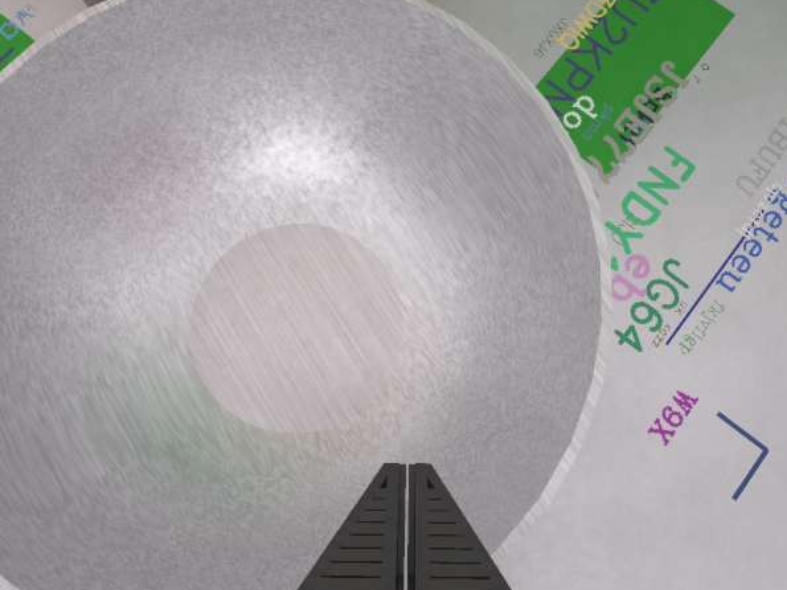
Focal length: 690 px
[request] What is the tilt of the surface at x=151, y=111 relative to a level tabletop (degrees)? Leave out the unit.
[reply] 59
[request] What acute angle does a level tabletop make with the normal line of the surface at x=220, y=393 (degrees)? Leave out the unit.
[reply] 89
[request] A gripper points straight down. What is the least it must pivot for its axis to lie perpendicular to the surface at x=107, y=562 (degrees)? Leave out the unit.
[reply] 70
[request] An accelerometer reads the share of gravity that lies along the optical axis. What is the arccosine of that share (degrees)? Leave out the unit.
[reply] 12
